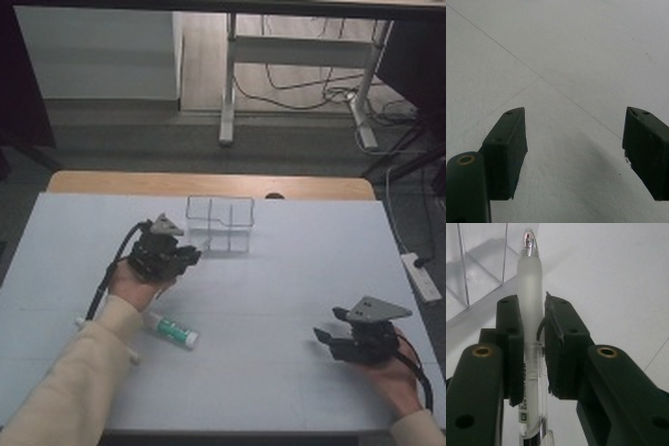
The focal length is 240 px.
Tell me how far into the scene the frosted white pen at (529, 273) sits, measured from the camera. [inches] Digits only. Answer: 4.0
how much deeper in the frame is the spot at (448, 327) than the spot at (489, 392)
[inches] Digits only. Answer: 5.4
Could you estimate how far the spot at (525, 422) is from the camera, in inches? Digits only. Answer: 3.6
